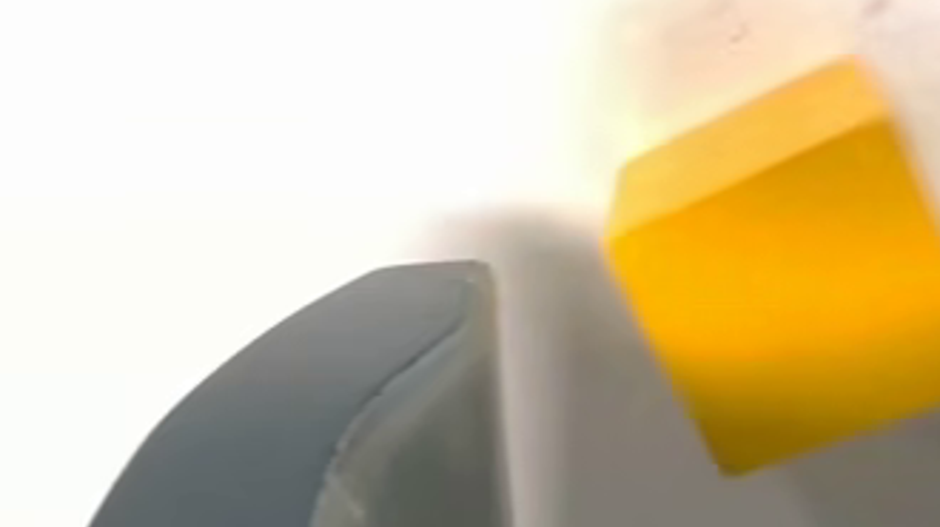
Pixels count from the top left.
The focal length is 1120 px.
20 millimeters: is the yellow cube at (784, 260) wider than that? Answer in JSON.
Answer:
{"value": true}
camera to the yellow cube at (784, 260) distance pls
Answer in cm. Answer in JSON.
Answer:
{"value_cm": 14.1}
